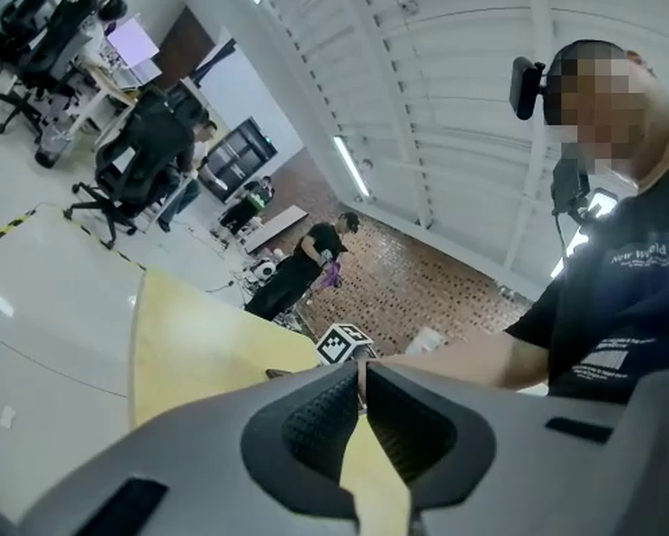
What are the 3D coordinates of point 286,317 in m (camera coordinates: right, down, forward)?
(-0.748, 0.752, 3.089)

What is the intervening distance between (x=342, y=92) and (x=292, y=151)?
6281mm

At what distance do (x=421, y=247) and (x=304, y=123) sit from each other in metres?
2.935

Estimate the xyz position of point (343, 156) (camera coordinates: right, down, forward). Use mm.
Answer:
(115, -1711, 2893)

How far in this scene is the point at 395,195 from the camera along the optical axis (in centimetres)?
345.9

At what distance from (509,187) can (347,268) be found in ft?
8.732

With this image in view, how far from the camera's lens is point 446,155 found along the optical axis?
1.908m

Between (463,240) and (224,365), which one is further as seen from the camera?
(463,240)

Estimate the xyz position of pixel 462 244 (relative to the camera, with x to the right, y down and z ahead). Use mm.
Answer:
(2008, -368, 2823)

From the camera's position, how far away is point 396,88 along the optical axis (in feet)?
5.291

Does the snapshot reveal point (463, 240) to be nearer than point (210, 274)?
No

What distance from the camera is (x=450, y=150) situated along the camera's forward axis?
180.2 centimetres

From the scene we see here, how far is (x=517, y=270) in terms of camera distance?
6.831ft

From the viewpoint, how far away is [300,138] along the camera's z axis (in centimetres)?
342.1

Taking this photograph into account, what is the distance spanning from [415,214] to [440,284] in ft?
4.692

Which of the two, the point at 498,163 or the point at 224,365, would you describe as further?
the point at 498,163

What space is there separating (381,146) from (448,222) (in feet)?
5.150

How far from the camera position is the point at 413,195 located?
9.042 ft

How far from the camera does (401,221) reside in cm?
351.1

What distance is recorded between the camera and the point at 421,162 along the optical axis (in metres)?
2.286

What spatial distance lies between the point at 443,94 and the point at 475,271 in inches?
86.52

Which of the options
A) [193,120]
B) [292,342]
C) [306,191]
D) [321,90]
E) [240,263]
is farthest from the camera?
[306,191]

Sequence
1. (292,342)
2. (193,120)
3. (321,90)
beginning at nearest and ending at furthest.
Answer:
(292,342) < (193,120) < (321,90)
